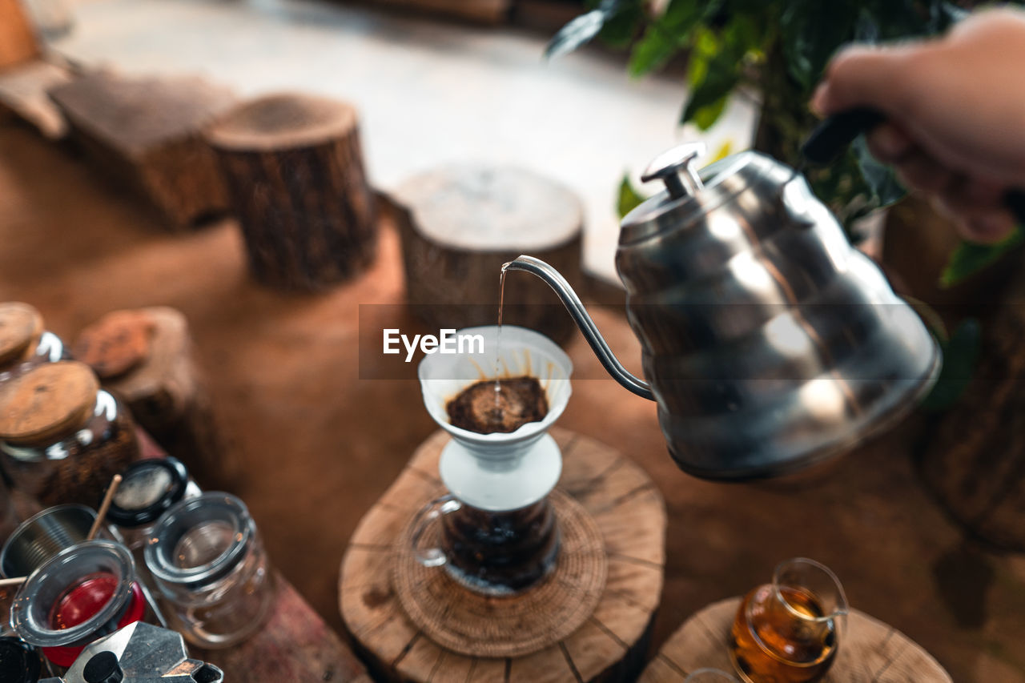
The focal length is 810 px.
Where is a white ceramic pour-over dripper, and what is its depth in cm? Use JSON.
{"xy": [498, 452], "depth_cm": 56.9}
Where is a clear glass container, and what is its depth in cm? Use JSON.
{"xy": [211, 570], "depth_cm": 57.9}
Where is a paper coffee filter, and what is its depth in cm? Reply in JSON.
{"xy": [508, 364], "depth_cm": 60.5}
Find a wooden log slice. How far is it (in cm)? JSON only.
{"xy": [560, 658], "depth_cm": 62.8}
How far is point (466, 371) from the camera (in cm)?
60.0
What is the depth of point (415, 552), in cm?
68.2
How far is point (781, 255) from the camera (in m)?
0.396
